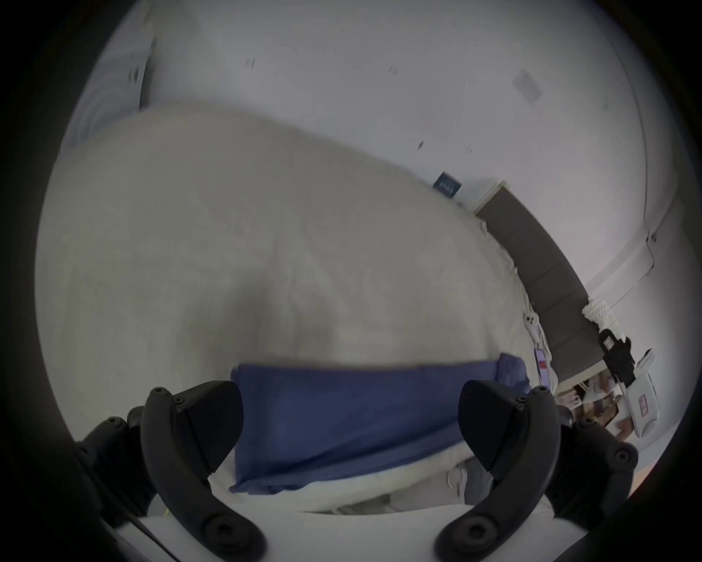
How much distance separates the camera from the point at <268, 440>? 6.0 in
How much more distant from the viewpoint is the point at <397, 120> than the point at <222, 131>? 16.9 in
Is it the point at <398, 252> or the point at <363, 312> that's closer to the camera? the point at <363, 312>
